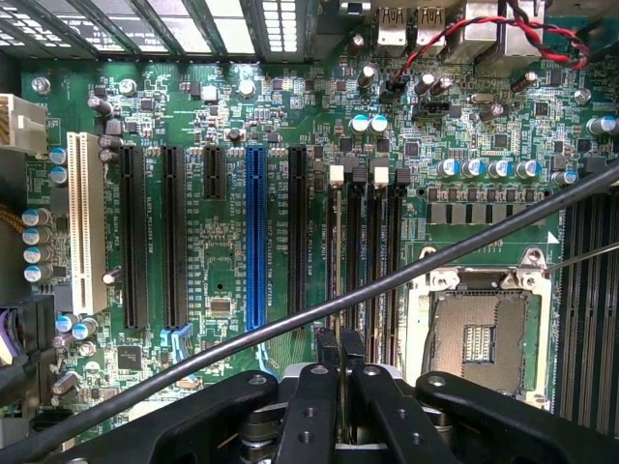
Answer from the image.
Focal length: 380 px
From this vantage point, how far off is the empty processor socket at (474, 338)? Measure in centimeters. About 19.9 centimeters.
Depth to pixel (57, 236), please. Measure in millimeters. About 189 millimeters.
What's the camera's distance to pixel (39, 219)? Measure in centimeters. About 18.2 centimeters.
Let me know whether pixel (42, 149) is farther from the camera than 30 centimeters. No.
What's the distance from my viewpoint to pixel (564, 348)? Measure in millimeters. About 202 millimeters.
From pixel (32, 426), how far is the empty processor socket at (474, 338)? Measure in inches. About 9.1 inches.
